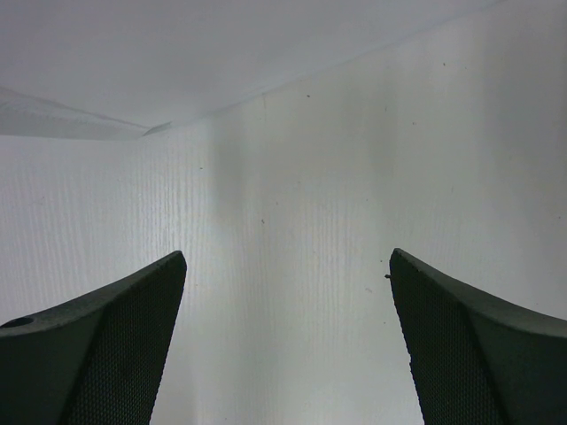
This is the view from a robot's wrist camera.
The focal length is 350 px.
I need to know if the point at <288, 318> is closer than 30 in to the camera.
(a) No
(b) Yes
(b) Yes
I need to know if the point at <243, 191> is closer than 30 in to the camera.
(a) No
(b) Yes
(b) Yes
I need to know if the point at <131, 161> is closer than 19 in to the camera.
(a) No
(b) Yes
(b) Yes
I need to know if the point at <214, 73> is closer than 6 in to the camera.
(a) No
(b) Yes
(a) No
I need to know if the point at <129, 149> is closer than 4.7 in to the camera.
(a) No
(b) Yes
(a) No
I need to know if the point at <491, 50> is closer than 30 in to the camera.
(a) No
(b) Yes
(b) Yes
